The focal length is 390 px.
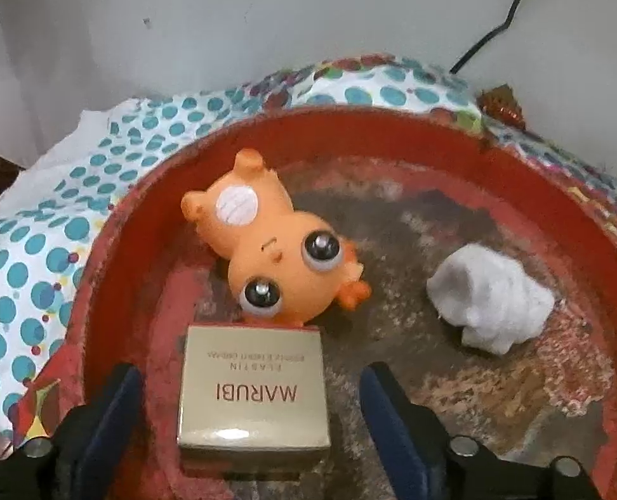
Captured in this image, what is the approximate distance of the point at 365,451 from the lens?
14.1 cm

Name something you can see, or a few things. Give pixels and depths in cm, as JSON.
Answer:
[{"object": "balled white sock", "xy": [489, 300], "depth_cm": 16.5}, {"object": "gold box", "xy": [254, 398], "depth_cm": 10.5}, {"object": "orange toy", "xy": [279, 259], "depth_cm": 14.7}]

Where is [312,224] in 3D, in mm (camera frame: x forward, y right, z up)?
(156, 2, 10)

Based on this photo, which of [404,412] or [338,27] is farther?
[338,27]

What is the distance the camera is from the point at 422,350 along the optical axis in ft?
0.58

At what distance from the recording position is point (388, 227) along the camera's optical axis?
23.1 cm

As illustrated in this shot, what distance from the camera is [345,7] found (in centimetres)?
39.2

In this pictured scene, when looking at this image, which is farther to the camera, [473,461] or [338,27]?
[338,27]

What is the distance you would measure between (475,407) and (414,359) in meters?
0.04

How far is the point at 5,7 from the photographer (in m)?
0.53

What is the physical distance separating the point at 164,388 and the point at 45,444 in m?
0.09

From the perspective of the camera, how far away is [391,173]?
0.27m

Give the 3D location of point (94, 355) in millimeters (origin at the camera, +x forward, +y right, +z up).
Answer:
(118, -73, -37)

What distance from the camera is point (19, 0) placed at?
51.3cm

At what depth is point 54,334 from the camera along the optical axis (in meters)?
0.27

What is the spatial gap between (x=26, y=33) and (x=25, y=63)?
0.09 meters

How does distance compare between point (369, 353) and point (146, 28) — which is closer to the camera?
point (369, 353)

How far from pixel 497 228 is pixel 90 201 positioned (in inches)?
15.78
